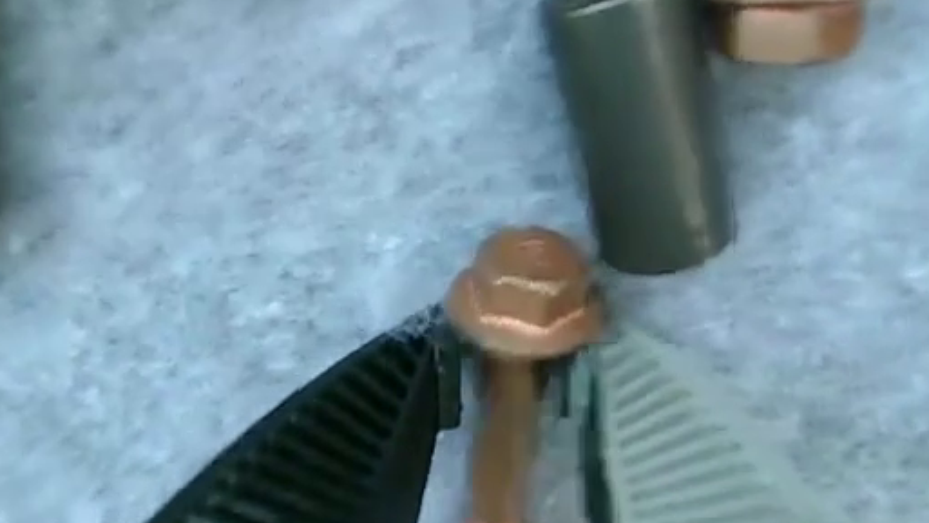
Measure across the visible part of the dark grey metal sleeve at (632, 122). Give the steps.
Real size ≈ 1.6 cm
Edge pixels: (577, 136), (714, 102)
Apparent size = √((714 − 577)² + (136 − 102)²) = 141 px
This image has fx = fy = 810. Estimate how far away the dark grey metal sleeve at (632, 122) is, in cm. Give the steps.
Distance = focal length × real size ÷ apparent size = 810 × 1.6 ÷ 141 = 9.2 cm
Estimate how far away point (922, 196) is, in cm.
10.9
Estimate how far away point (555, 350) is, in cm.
10.5
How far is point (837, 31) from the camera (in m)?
0.086
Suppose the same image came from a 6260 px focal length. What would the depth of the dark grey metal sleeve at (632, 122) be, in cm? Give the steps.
Distance = focal length × real size ÷ apparent size = 6260 × 1.6 ÷ 141 = 71.0 cm
